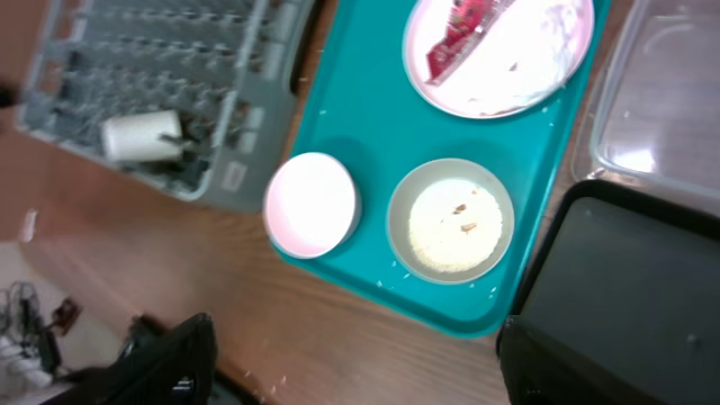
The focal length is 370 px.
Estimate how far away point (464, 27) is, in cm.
39.7
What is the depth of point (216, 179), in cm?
42.8
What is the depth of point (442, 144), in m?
0.409
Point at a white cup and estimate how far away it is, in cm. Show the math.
Location: (133, 144)
Endpoints: (139, 115), (145, 161)
Apparent span = sqrt((145 - 139)^2 + (161 - 115)^2) = 46 px
True span: about 6.3 cm
Distance from the camera = focal length * true span / apparent span = 370 * 6.3 / 46 = 50.7 cm
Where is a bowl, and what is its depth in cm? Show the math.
Location: (443, 169)
Endpoints: (386, 221), (513, 221)
Apparent span = 513 - 386 = 127 px
True span: about 12.2 cm
Distance from the camera = focal length * true span / apparent span = 370 * 12.2 / 127 = 35.5 cm
